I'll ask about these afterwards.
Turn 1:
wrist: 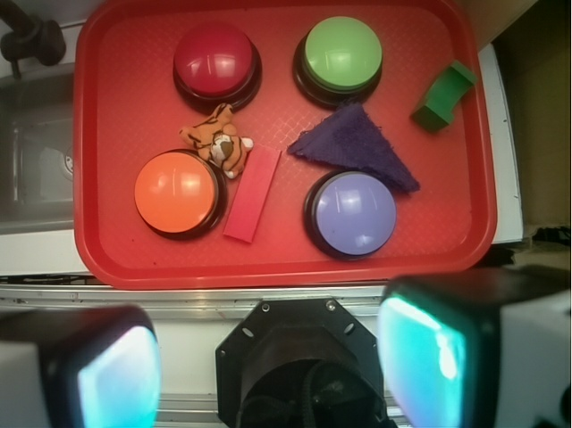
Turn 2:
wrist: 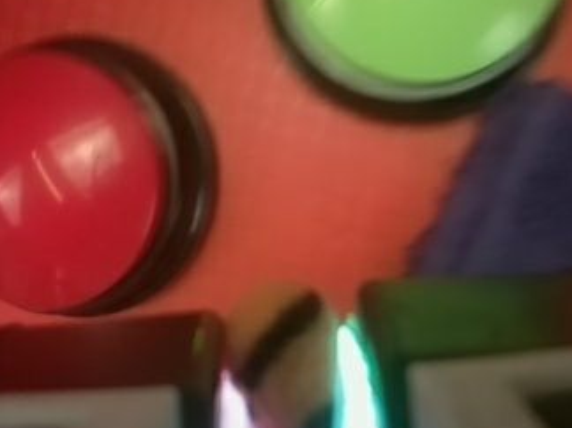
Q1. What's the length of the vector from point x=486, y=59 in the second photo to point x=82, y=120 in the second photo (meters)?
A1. About 0.102 m

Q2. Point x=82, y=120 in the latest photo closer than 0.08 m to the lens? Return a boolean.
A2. False

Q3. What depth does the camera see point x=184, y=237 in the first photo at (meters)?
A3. About 0.271 m

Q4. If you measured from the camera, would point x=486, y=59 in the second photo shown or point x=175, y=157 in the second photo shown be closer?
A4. Point x=486, y=59 in the second photo shown

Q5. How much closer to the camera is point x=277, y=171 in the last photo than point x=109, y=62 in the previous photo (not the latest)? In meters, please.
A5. 0.111 m

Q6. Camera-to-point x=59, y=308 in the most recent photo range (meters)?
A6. About 0.160 m

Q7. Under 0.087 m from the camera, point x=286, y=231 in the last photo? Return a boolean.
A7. False

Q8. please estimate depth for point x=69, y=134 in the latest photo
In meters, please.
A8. About 0.150 m

